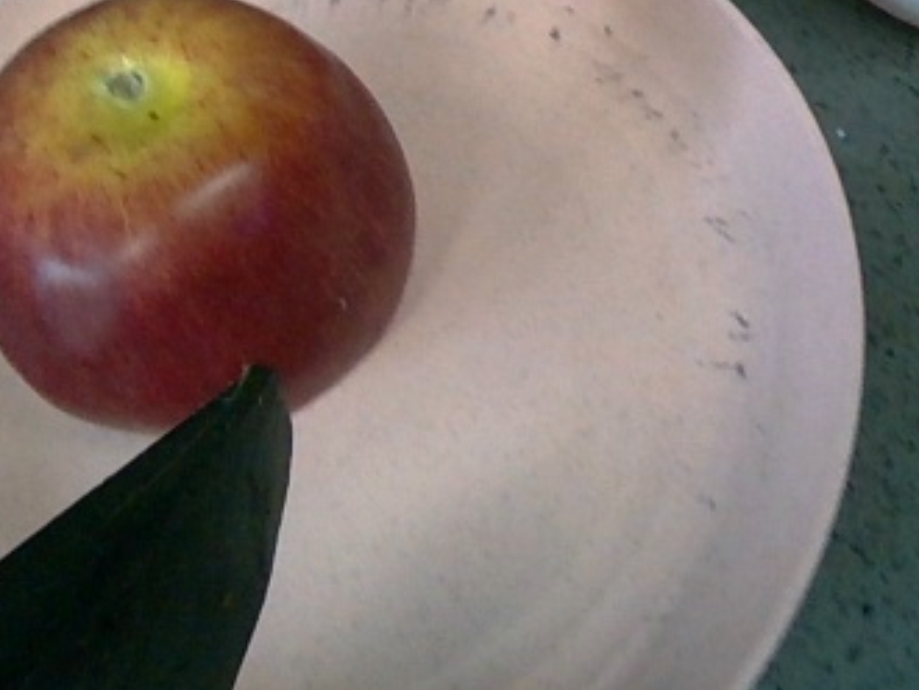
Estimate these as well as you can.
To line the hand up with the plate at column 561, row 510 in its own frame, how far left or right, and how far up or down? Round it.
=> Left by 2 centimeters, down by 9 centimeters.
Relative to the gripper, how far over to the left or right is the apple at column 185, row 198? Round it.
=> Left by 8 centimeters.
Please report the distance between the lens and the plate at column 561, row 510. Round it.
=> 21 centimeters.
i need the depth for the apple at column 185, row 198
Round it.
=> 17 centimeters.
